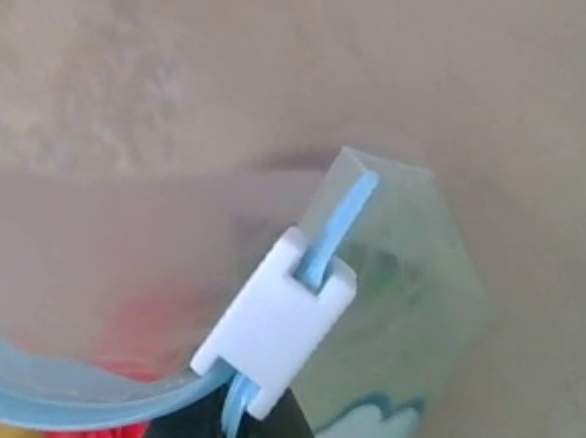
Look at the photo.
> the depth at pixel <71, 209>? No need to be exact.
42cm.
> Let me know the depth of pixel <382, 23>. No need to be exact.
41cm.
> For this image, is the camera closer to pixel <511, 366> or not, when compared with pixel <207, 43>? (yes/no)
Yes.
